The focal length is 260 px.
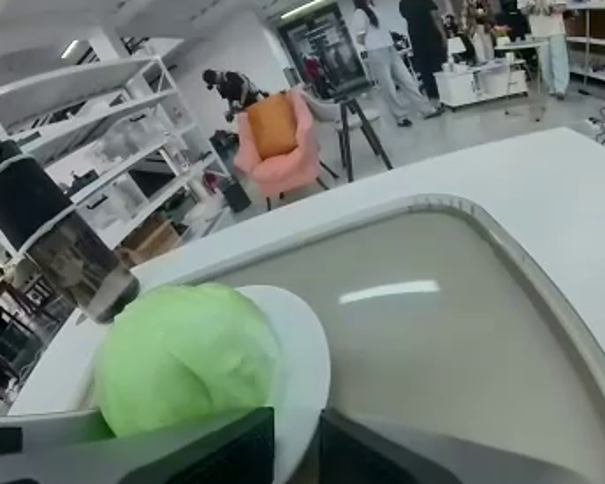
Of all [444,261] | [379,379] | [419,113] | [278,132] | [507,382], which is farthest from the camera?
[419,113]

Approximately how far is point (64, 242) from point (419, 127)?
3.127 m

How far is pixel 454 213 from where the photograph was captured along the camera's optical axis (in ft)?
0.593

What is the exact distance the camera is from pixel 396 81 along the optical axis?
2.687 m

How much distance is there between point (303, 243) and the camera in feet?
0.759

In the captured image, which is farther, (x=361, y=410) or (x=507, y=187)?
(x=507, y=187)

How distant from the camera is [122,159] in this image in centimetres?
191.3

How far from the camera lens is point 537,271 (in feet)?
0.360

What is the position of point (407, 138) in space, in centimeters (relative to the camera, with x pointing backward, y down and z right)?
(-253.8, -105.8, 104.5)

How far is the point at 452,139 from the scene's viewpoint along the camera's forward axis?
7.008 feet

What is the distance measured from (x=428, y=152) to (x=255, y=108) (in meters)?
1.468

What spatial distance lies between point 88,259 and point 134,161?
199.5cm

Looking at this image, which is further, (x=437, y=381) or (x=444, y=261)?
(x=444, y=261)

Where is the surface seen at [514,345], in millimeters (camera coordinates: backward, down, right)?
(-94, 43, 95)

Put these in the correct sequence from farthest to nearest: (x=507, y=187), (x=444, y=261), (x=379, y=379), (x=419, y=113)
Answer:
1. (x=419, y=113)
2. (x=507, y=187)
3. (x=444, y=261)
4. (x=379, y=379)

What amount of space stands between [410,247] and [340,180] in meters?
2.143

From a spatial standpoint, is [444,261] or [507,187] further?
[507,187]

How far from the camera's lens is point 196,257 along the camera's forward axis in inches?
12.44

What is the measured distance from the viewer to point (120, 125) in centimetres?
176.8

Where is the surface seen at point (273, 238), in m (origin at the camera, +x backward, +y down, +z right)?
(-0.266, -0.004, -0.029)

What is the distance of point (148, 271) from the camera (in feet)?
1.158

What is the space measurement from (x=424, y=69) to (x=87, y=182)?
4.567m

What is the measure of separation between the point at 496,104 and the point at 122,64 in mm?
3790
